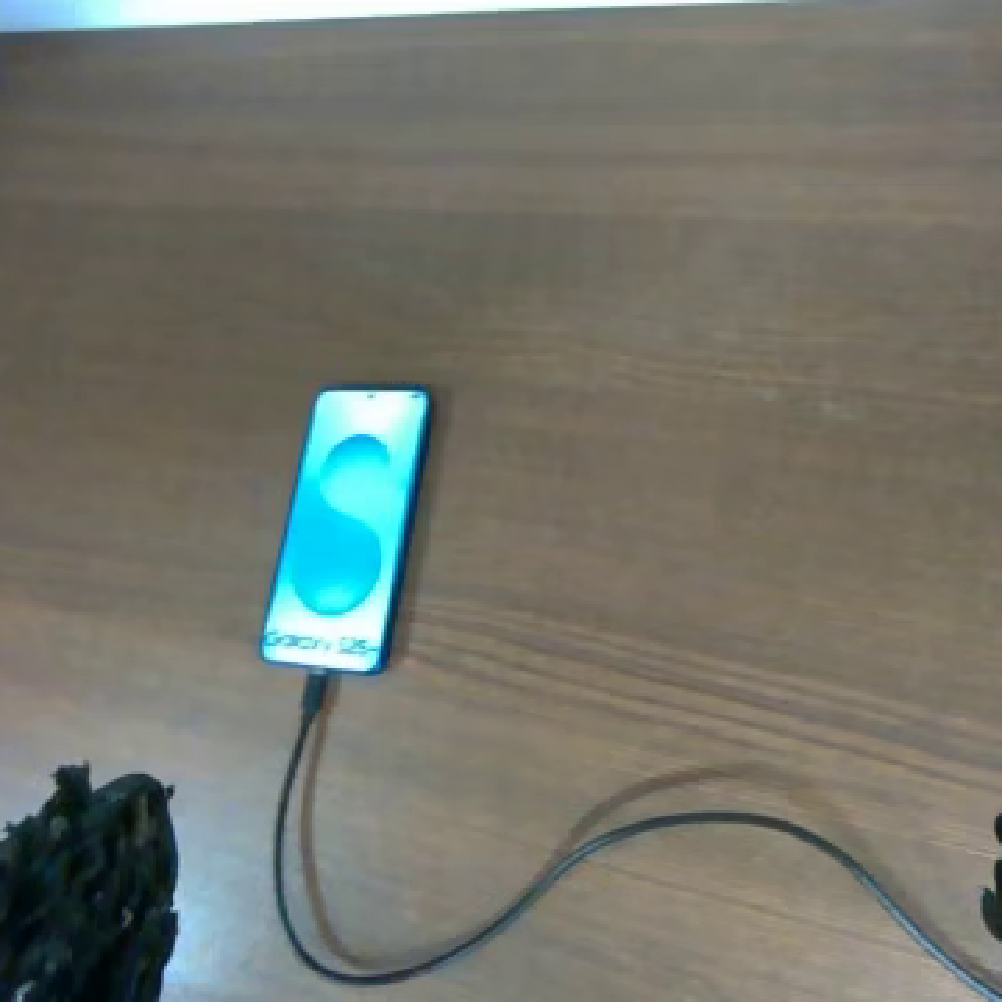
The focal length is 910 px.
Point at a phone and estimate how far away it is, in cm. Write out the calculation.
Position in the image: (346, 538)
Endpoints: (321, 670), (371, 388)
Size in the image = √((371 - 321)² + (670 - 388)²) = 286 px
Real size ≈ 15.9 cm
Depth = focal length · real size / size in the image = 910 · 15.9 / 286 = 50.6 cm
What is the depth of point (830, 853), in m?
0.394
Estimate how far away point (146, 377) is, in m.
0.574
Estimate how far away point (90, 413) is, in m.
0.578
